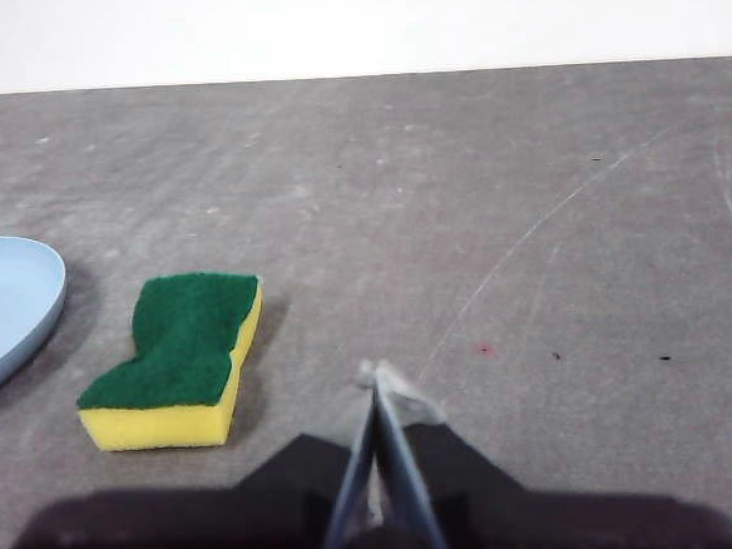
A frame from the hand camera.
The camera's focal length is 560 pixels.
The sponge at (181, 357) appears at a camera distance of 28.0 cm.
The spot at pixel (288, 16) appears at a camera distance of 74.6 cm.
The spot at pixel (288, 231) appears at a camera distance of 44.2 cm.
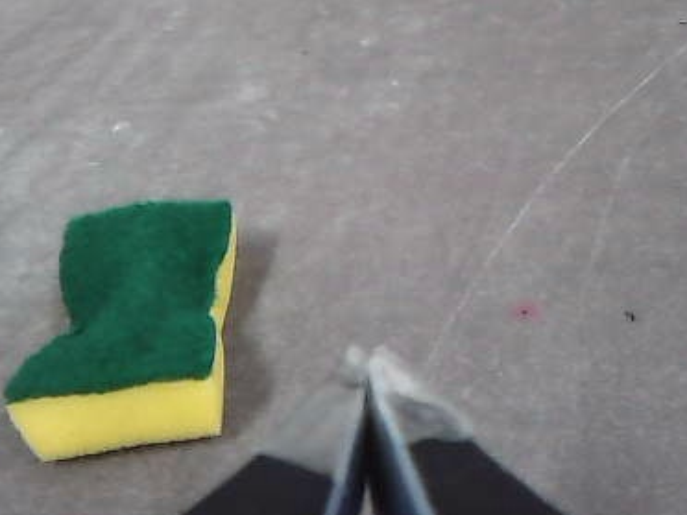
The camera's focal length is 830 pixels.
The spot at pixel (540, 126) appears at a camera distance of 41.3 cm.
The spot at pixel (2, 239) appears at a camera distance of 40.9 cm.
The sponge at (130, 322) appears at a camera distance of 29.3 cm.
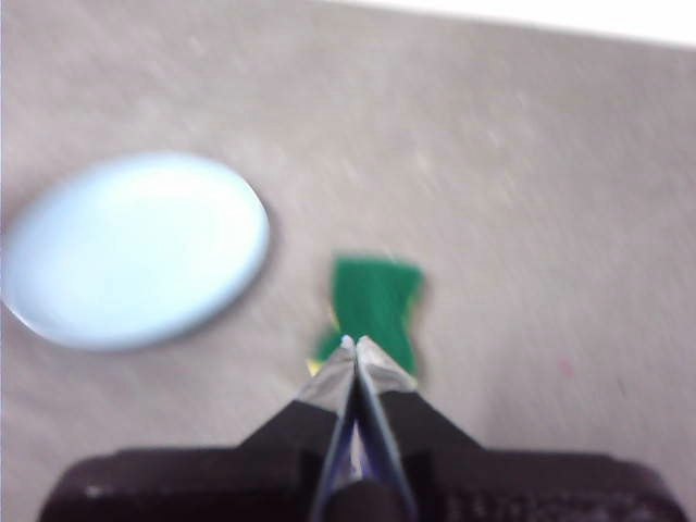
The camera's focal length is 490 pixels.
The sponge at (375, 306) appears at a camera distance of 34.9 cm.
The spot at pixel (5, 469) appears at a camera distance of 30.9 cm.
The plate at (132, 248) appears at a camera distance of 41.9 cm.
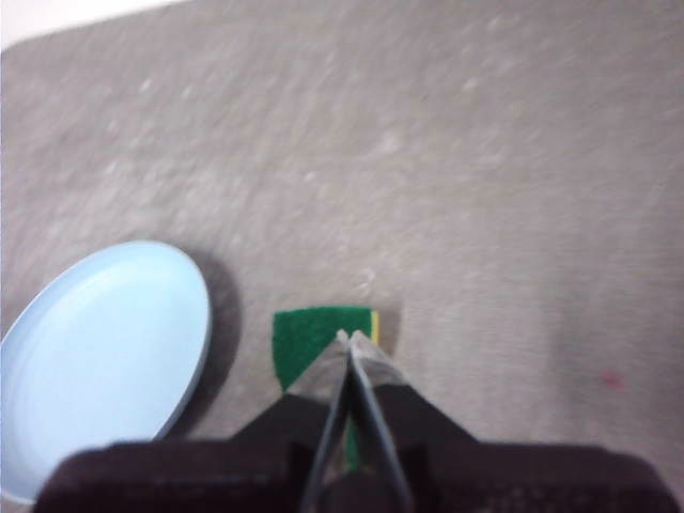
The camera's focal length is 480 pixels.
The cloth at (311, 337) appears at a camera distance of 29.9 cm.
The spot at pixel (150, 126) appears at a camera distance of 56.3 cm.
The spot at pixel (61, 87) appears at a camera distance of 70.5 cm.
